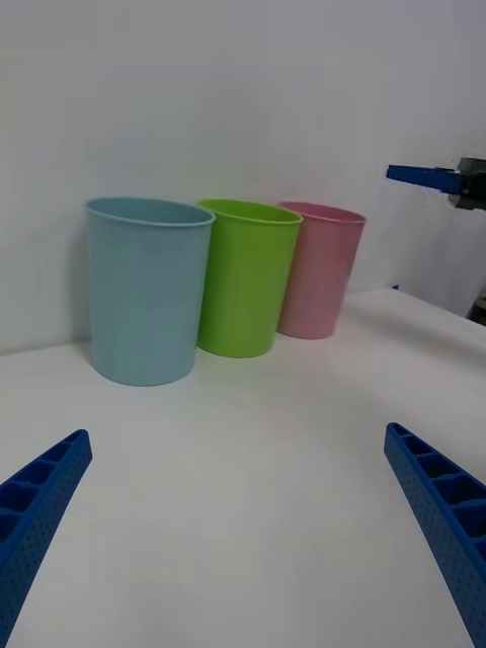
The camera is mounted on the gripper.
Would the light blue bin near (x=146, y=275) make it through a 90 millimetres-wide passage? -> No
Please tell me the depth of the lime green bin near (x=250, y=257) as seen from the camera. (Unit: mm) -> 537
The light blue bin near (x=146, y=275) is how far from the camera (mm)? -> 446
Guess the length of the light blue bin near (x=146, y=275). (Unit: mm) -> 252
how far away is the pink bin near (x=326, y=248) from the lime green bin near (x=250, y=257)
(Unit: mm) -> 154
